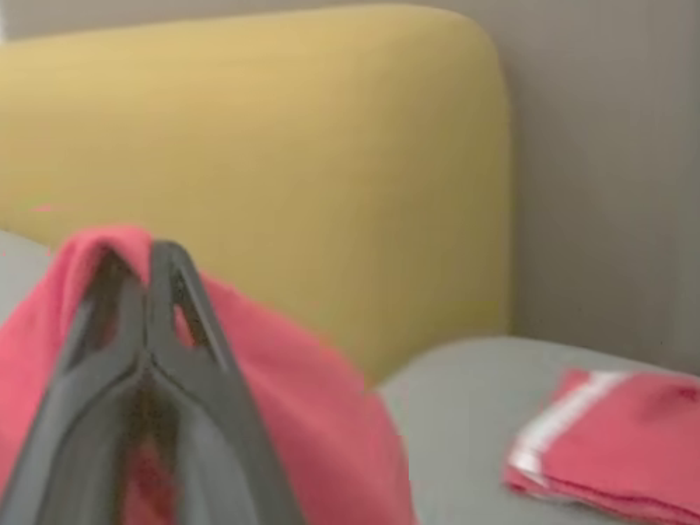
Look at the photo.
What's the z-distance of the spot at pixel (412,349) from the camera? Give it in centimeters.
85.5 centimeters
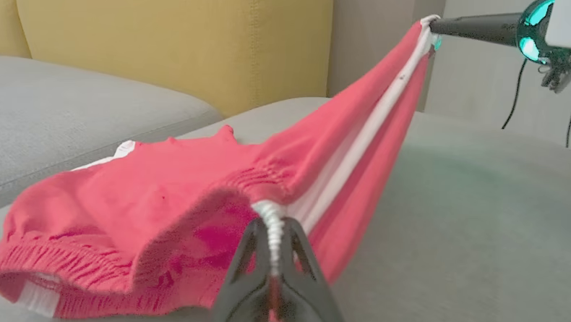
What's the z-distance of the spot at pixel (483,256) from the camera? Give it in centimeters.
24.7 centimeters
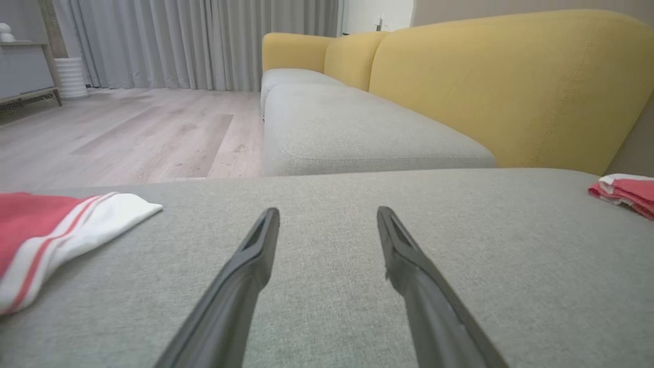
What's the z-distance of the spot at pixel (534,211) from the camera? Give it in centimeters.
26.8 centimeters
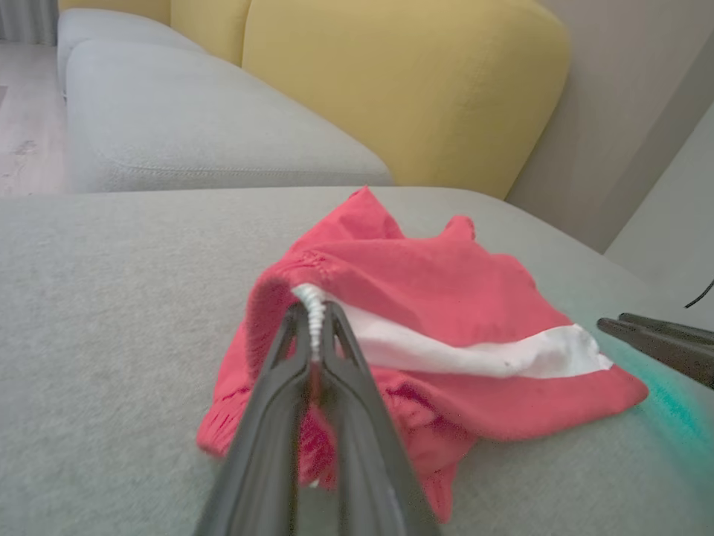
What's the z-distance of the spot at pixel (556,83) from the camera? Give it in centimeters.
79.7 centimeters
